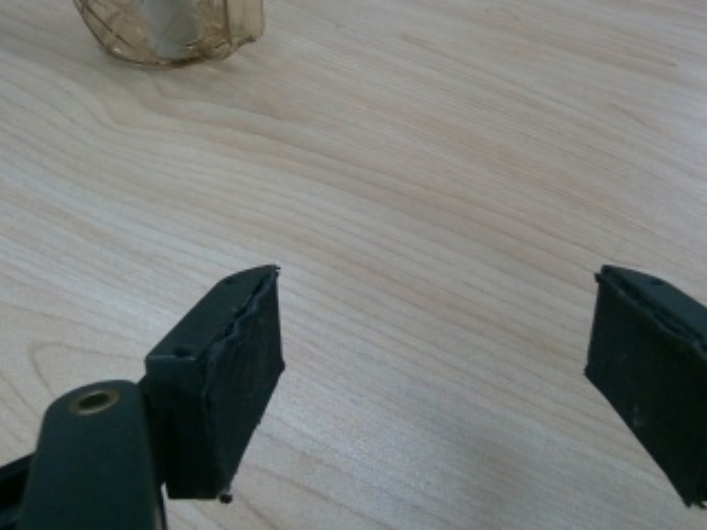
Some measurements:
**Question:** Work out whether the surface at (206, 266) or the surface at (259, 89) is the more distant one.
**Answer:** The surface at (259, 89).

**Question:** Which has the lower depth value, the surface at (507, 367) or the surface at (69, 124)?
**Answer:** The surface at (507, 367).

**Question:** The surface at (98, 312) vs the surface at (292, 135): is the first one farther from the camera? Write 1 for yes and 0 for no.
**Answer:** 0

